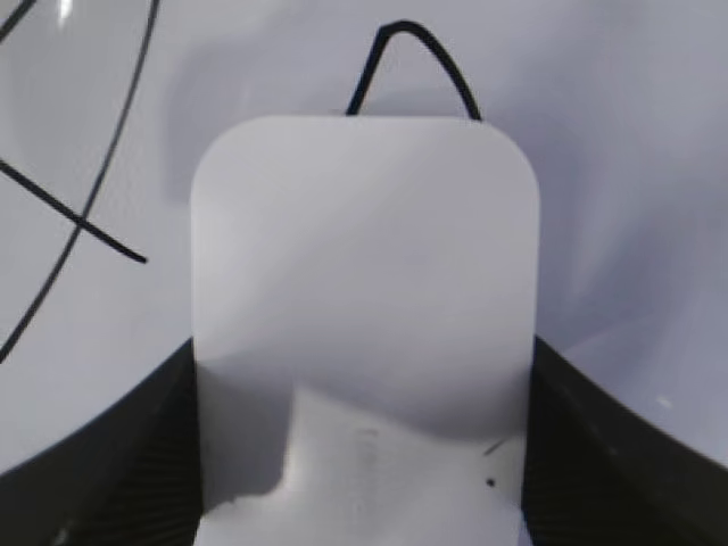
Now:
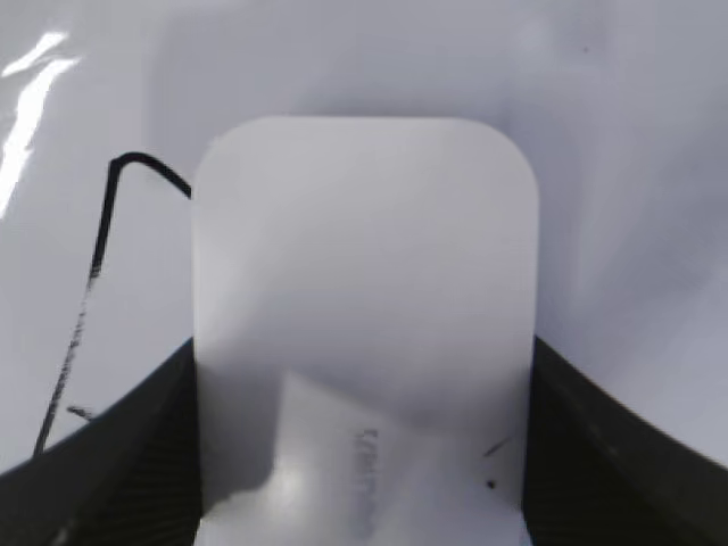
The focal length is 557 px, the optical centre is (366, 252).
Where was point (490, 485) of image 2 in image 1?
moved
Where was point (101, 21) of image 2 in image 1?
out of view
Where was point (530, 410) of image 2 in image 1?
on the gripper
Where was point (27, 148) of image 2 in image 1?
out of view
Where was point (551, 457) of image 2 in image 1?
on the gripper
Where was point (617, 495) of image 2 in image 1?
on the gripper
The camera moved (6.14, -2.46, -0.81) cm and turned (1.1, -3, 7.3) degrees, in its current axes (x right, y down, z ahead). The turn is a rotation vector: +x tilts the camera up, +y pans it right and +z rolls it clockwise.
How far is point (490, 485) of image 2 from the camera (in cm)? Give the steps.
Match in image 1: it moved, so can't triangulate
Depth ≈ 10.4 cm
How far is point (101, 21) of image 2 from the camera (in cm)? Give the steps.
Match in image 1: out of view, so can't triangulate
Depth ≈ 11.7 cm
